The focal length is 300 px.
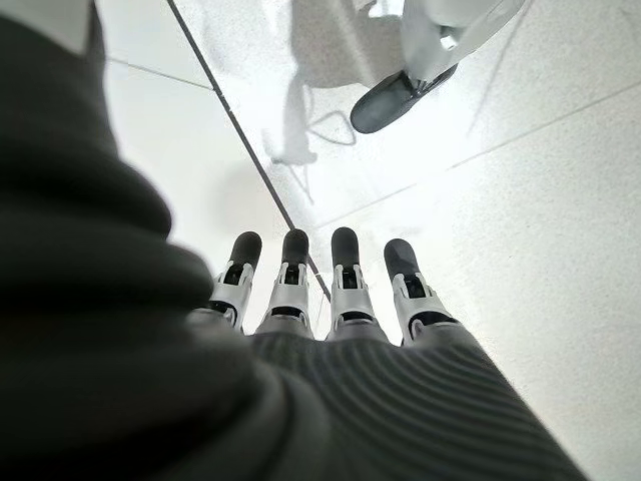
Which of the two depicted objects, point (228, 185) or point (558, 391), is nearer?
point (228, 185)

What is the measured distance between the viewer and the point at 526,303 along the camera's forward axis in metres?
0.545

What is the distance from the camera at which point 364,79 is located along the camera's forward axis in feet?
1.642

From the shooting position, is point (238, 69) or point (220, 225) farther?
point (238, 69)

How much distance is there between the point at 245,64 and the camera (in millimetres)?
532

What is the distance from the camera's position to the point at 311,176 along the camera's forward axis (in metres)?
0.567

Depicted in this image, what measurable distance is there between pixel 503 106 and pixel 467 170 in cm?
10.7

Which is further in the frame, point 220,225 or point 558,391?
point 558,391

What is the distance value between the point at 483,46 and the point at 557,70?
11.5cm

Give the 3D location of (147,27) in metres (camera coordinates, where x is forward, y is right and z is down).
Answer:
(0.371, -0.184, -0.269)

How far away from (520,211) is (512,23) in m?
0.290

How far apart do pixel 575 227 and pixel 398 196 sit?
0.292 metres

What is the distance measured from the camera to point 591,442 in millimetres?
584

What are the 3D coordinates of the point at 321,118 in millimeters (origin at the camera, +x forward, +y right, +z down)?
(534, 46, -222)

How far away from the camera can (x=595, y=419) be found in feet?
1.872

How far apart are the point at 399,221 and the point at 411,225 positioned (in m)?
0.023

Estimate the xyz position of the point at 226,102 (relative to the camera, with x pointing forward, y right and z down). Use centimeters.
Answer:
(55.7, -12.7, -26.2)

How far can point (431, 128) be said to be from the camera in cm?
50.2

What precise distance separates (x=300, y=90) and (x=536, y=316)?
594mm

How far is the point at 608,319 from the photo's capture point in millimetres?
521

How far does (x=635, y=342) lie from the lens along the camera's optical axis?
20.43 inches
